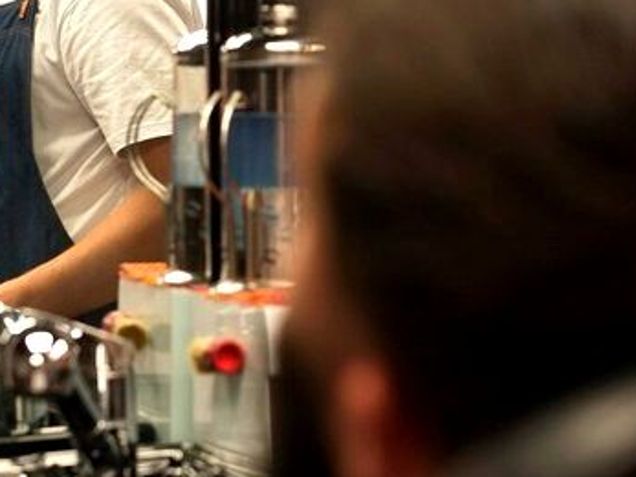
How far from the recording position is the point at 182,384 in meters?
2.14

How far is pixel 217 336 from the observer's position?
2.07 m

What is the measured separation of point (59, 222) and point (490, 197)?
1707 mm

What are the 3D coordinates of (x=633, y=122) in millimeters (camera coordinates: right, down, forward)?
(75, -28, 540)

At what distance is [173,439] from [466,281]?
1.62 m

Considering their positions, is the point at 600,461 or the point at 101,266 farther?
the point at 101,266

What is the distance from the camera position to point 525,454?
1.66 ft

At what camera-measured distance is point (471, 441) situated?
569 millimetres

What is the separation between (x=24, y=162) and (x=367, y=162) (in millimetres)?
1670

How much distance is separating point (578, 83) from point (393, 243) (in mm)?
62

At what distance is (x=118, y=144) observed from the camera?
2221 millimetres

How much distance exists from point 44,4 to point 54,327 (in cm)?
34

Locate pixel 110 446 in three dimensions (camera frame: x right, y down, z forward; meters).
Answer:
(-0.18, 0.18, 2.00)

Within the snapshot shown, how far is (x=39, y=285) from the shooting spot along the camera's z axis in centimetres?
220

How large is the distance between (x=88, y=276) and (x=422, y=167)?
1.69 meters

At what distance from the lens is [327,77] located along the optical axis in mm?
586

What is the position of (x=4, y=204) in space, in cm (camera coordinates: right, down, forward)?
(-31, -3, 220)

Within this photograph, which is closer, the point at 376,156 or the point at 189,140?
the point at 376,156

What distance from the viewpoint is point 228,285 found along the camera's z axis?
2111 millimetres

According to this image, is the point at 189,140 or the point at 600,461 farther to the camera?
the point at 189,140

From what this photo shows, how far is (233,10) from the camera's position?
2.20 metres
